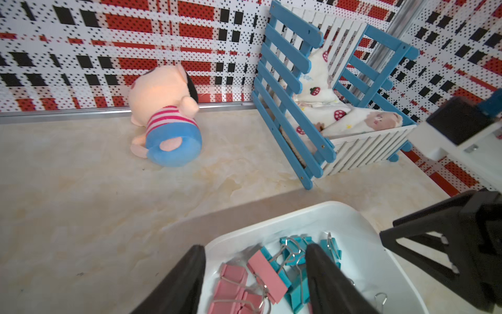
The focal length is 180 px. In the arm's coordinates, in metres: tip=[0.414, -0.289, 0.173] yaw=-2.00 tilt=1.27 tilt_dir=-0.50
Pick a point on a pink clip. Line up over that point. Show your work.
Pink clip: at (258, 265)
Going straight down, the gripper lands at: (224, 301)
Gap right in the picture ≈ 0.036 m
Gap up in the picture ≈ 0.030 m
Picture right, in the arm's axes = (cos(yaw), sin(yaw)) = (cos(-2.00), sin(-2.00)) = (-0.416, -0.909)
Picture up, in the arm's axes = (-sin(yaw), cos(yaw)) = (0.909, -0.416)
Move = gap right × picture right + gap up × picture up = 0.036 × (-0.416, -0.909) + 0.030 × (0.909, -0.416) = (0.012, -0.045) m
Goal = tip + move = (0.414, -0.289) + (0.012, -0.045) = (0.426, -0.334) m
Distance to move = √(0.012² + (-0.045)²) = 0.047 m
Lined up already (within 0.02 m)? 0.047 ≥ 0.02, so no
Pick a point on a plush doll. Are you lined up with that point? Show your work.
Plush doll: at (163, 93)
Going straight down, the gripper lands at: (224, 301)
Gap right in the picture ≈ -0.131 m
Gap up in the picture ≈ 0.226 m
Picture right, in the arm's axes = (cos(yaw), sin(yaw)) = (cos(-2.00), sin(-2.00)) = (-0.416, -0.909)
Picture up, in the arm's axes = (-sin(yaw), cos(yaw)) = (0.909, -0.416)
Move = gap right × picture right + gap up × picture up = -0.131 × (-0.416, -0.909) + 0.226 × (0.909, -0.416) = (0.260, 0.025) m
Goal = tip + move = (0.414, -0.289) + (0.260, 0.025) = (0.674, -0.264) m
Distance to move = √(0.260² + 0.025²) = 0.261 m
Lined up (within 0.02 m)? 0.261 ≥ 0.02, so no
